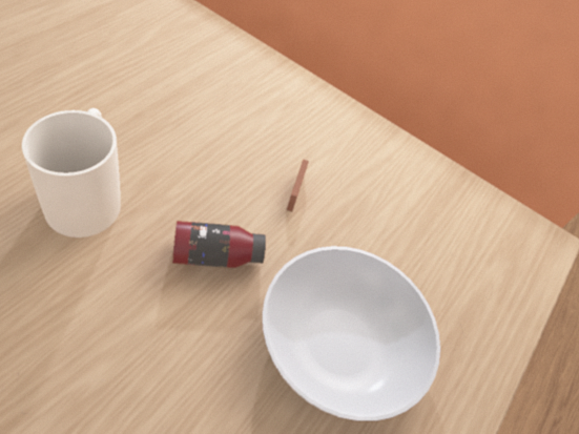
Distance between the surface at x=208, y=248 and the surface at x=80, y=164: 17.6 centimeters
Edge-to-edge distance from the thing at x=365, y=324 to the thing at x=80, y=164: 18.0 centimeters
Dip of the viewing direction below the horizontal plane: 53°
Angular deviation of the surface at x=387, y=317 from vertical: 57°
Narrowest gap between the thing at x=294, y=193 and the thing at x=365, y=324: 7.6 centimeters
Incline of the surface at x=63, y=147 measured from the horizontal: 89°
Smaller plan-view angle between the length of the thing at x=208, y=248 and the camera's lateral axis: 2°
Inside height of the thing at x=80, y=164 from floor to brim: 9.7 centimeters
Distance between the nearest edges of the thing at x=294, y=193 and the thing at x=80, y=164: 18.4 centimeters
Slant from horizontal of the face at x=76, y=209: 89°
